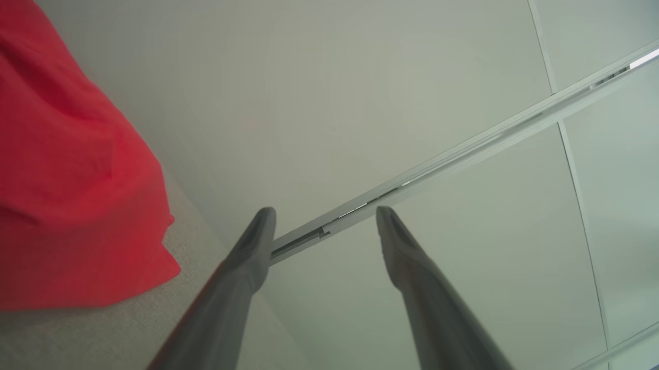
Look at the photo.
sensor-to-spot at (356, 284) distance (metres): 0.730
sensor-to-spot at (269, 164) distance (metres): 0.611
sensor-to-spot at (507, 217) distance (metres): 0.645
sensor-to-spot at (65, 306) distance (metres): 0.158
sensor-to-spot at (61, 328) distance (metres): 0.149
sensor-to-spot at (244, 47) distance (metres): 0.563
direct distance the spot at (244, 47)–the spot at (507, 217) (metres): 0.772
